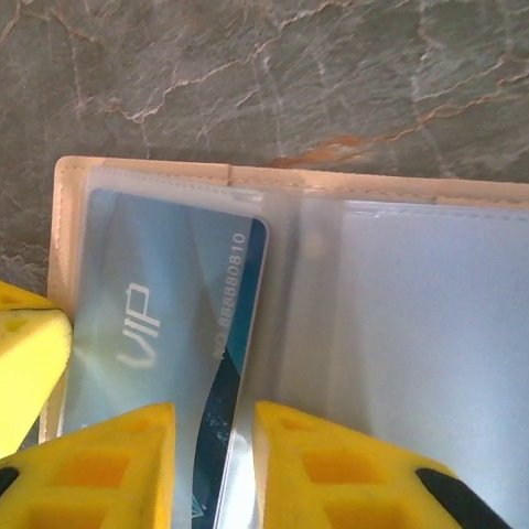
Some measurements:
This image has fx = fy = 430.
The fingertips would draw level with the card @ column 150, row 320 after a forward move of 0.02 m.
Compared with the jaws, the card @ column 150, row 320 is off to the left.
